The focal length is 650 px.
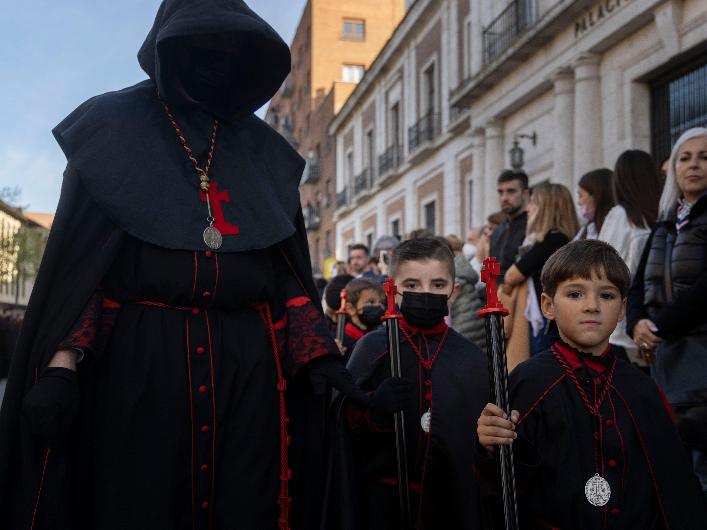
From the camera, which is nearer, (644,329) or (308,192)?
(644,329)

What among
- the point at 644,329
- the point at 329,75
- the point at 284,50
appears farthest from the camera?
the point at 329,75

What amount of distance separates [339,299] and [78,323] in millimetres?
3716

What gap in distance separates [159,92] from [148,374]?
1.03 metres

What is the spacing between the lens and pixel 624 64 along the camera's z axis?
31.2 feet

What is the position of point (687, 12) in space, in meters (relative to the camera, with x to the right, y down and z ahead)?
(4.24, -3.20, 8.19)

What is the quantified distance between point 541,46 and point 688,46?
348 centimetres

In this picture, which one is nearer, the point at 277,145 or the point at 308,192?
the point at 277,145

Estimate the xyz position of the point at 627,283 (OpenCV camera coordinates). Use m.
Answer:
(0.91, 0.06, 2.14)

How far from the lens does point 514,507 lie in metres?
1.77

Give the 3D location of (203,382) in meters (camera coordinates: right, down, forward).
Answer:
(-0.49, 0.39, 2.13)

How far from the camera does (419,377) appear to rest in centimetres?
277

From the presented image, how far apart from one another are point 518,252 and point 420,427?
2.40 m

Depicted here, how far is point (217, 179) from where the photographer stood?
2.38m

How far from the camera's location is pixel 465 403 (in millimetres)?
2718

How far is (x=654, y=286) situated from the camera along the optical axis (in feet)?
10.8

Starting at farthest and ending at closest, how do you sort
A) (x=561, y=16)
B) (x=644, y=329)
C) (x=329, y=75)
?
1. (x=329, y=75)
2. (x=561, y=16)
3. (x=644, y=329)

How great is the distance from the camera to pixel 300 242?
258cm

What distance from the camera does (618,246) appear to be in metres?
3.89

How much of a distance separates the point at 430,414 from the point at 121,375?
1258mm

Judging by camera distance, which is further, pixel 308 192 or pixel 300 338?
pixel 308 192

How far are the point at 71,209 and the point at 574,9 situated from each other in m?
9.88

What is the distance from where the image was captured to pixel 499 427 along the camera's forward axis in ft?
5.85
